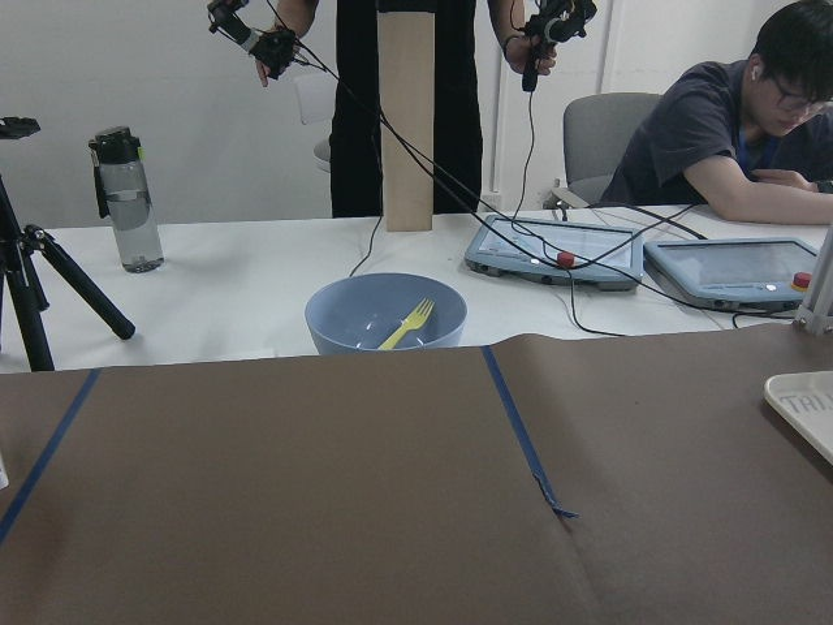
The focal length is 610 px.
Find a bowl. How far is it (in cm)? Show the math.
Pixel: (357, 311)
Opposite edges: (305, 317), (466, 307)
Apparent size = √((466 − 305)² + (317 − 307)²) = 161 px
True size ≈ 19.5 cm
Depth = focal length × true size / apparent size = 610 × 19.5 / 161 = 73.9 cm
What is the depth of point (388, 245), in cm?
114.2
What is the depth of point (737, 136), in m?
1.348
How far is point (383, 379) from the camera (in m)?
0.594
